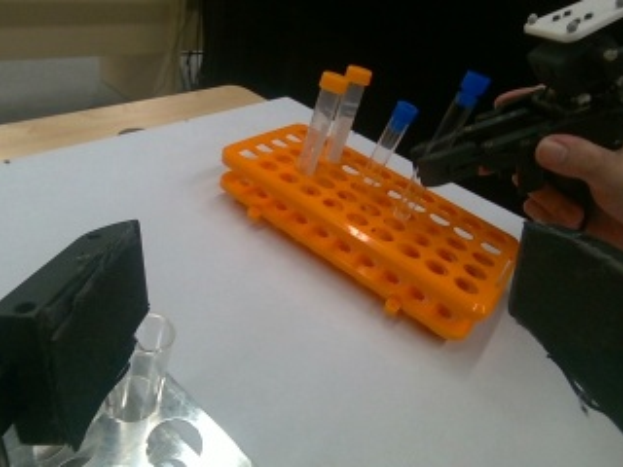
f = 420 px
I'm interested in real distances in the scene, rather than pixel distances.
The estimated distance from point (199, 382) to point (115, 88) is 208.6 centimetres.
The depth at point (22, 117) is 157.2 centimetres.
Point (551, 294) and point (388, 228) sit about 23.9 centimetres from each other.
